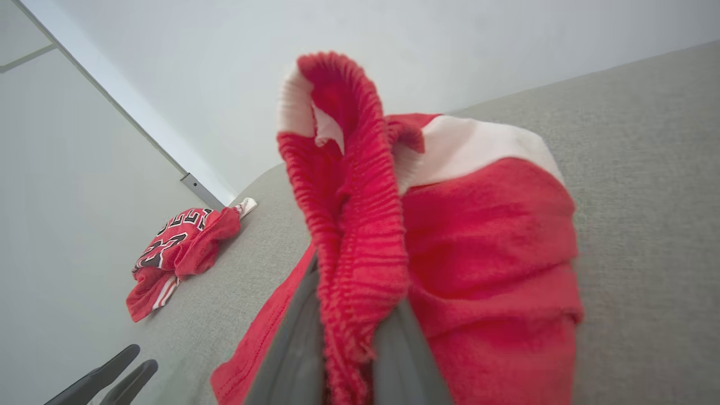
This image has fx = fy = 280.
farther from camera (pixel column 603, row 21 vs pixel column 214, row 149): pixel column 214, row 149
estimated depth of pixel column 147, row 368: 19.0 centimetres
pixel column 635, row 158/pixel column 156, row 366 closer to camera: pixel column 635, row 158
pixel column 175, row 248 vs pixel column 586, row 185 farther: pixel column 175, row 248
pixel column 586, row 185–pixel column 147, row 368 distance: 31.0 centimetres
